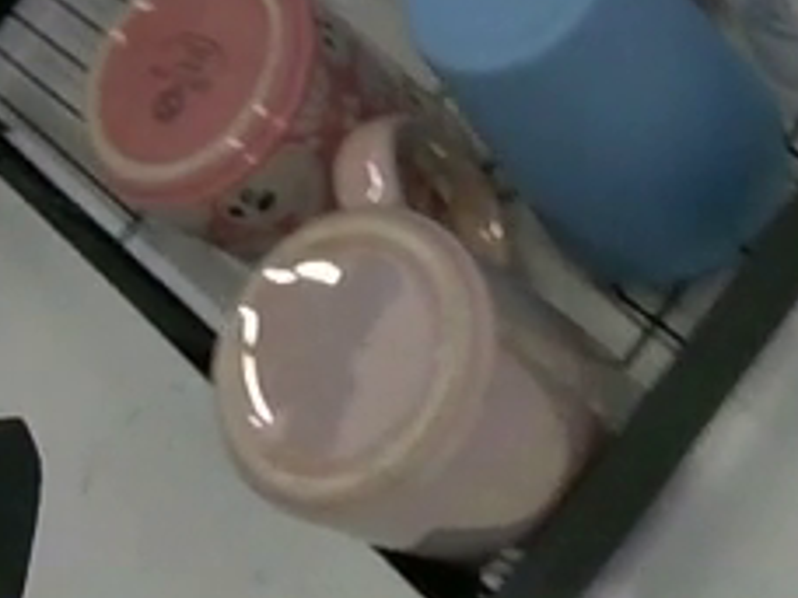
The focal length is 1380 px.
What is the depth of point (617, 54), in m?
0.35
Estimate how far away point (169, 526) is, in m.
0.53
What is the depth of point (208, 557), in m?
0.52
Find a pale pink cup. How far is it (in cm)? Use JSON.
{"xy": [376, 382], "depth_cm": 34.2}
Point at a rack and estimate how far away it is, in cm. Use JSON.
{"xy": [768, 319], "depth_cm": 41.4}
